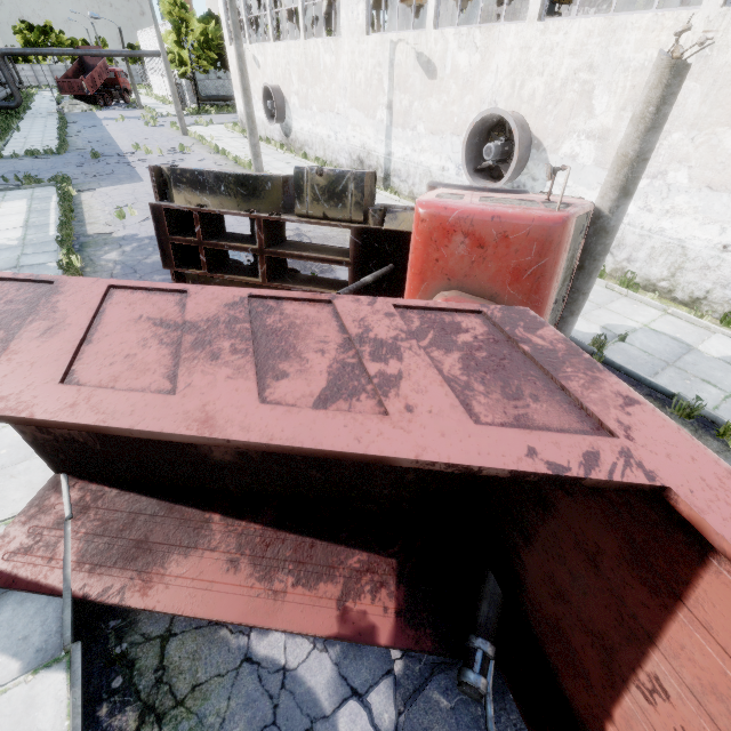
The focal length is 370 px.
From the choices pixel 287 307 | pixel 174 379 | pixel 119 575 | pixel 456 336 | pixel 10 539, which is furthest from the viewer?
pixel 10 539

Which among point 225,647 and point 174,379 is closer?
point 174,379

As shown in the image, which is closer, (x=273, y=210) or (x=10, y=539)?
(x=10, y=539)

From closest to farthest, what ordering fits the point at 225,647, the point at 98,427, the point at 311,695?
1. the point at 98,427
2. the point at 311,695
3. the point at 225,647

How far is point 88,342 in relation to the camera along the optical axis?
2385 millimetres

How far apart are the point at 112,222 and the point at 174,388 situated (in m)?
14.6

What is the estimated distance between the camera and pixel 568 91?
9445mm

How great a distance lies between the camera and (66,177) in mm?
17016

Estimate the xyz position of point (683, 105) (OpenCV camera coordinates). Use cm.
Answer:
(674, -550, 774)

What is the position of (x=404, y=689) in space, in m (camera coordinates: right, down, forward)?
(0.37, 3.02, 3.41)

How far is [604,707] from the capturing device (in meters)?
2.65

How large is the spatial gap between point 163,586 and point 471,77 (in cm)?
1487

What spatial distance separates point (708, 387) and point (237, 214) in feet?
31.1

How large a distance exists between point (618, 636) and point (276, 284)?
287 inches

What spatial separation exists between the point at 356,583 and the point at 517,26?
1367cm

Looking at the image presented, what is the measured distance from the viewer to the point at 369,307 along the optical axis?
268 cm

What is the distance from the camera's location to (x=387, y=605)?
3.85 meters

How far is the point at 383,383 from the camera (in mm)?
2049

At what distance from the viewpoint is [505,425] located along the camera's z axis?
186cm

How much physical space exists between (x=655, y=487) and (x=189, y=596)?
14.3ft

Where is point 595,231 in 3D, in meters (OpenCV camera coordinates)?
(3.55, -2.07, 5.64)

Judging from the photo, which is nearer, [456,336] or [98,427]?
[98,427]

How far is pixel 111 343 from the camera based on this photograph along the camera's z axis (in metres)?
2.38
